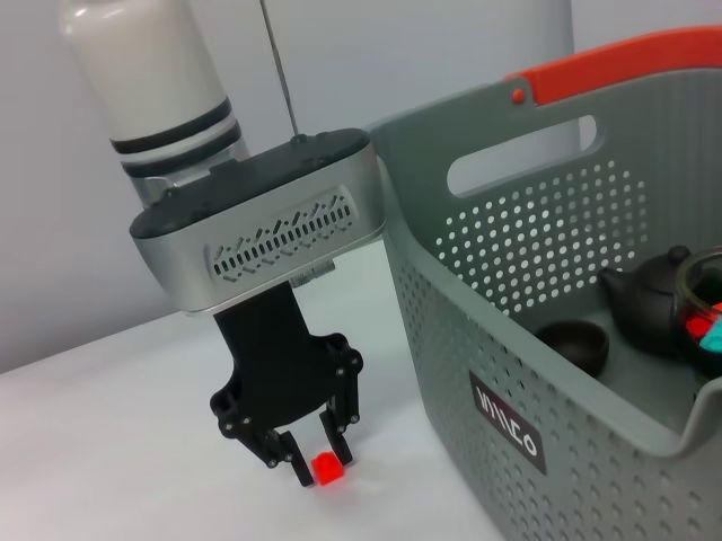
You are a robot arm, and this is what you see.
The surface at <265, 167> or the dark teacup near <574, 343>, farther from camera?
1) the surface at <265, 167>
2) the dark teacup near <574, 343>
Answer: 2) the dark teacup near <574, 343>
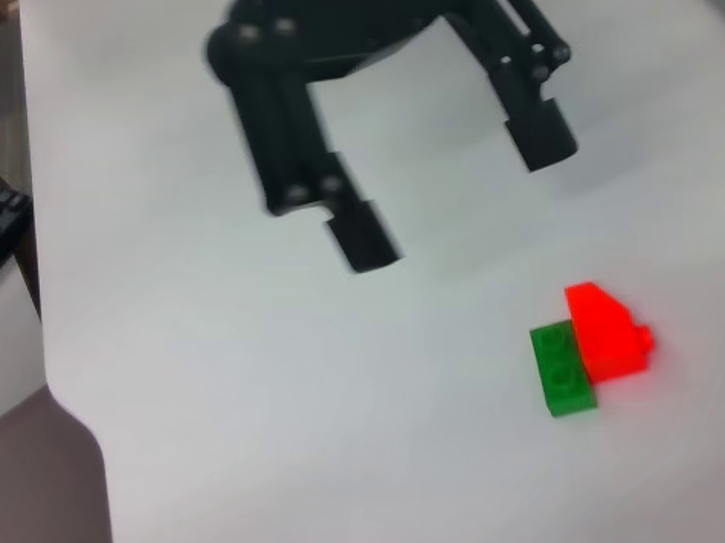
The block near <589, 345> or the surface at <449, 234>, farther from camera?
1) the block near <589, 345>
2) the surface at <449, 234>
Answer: 2) the surface at <449, 234>
